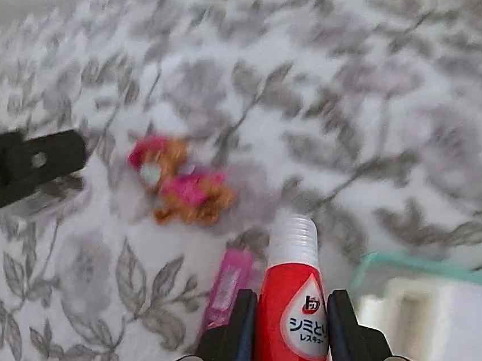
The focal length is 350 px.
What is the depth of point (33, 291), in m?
0.234
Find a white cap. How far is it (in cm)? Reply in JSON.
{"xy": [292, 237], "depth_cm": 12.6}
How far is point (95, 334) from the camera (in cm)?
21.5
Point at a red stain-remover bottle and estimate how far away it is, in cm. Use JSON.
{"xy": [292, 329], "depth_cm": 10.1}
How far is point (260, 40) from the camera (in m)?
0.301
